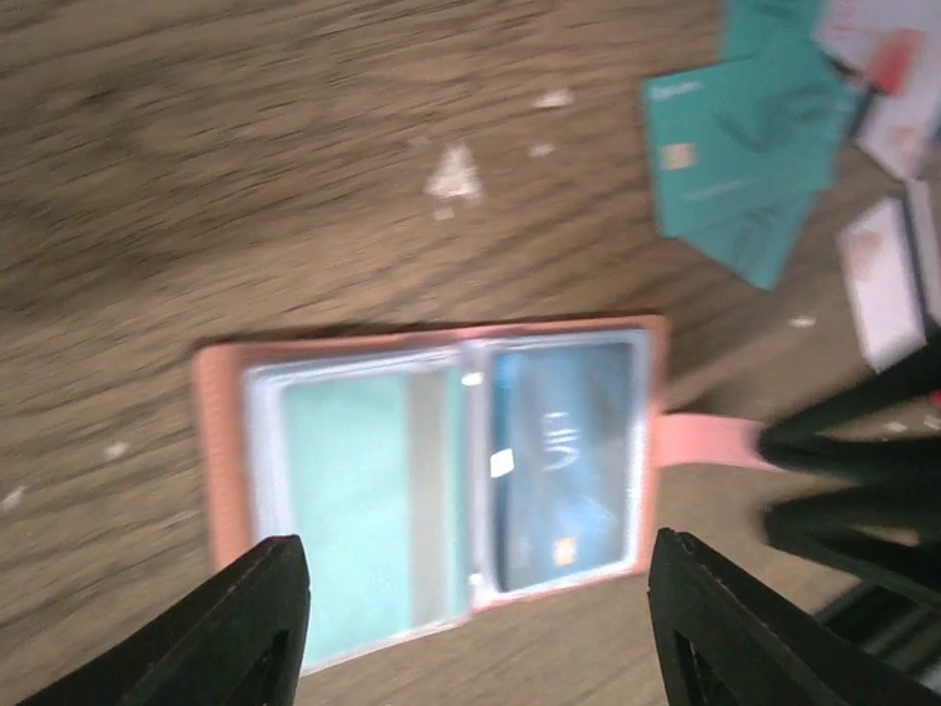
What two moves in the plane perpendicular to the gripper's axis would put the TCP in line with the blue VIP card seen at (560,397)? right 2.8 centimetres / down 2.4 centimetres
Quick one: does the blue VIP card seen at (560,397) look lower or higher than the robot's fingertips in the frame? higher
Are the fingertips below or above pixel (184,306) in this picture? below
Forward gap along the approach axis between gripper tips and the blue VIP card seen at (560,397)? around 10.1 centimetres
